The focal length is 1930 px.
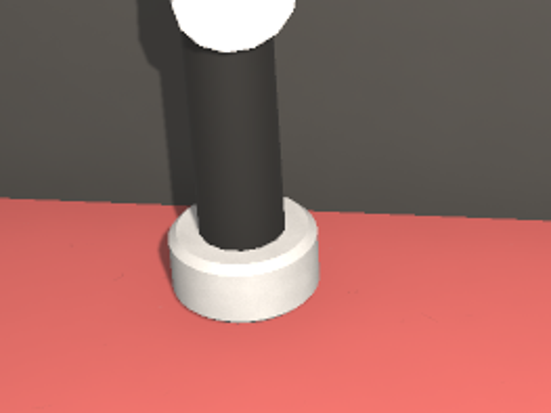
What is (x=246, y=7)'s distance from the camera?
0.853m

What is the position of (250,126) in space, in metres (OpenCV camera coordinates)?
(-0.012, -0.037, 0.897)

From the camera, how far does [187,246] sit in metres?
0.939

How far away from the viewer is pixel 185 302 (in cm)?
94.9

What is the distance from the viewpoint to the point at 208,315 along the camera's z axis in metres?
0.941

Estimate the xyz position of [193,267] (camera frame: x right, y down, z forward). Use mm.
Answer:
(-39, 29, 930)

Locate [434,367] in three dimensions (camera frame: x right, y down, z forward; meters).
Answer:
(0.075, 0.076, 0.905)

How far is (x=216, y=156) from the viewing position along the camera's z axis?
90.6 centimetres

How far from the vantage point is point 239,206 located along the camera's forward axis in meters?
0.919

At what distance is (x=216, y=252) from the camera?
0.933 m

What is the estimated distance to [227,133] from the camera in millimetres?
897

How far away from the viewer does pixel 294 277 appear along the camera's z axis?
3.066ft
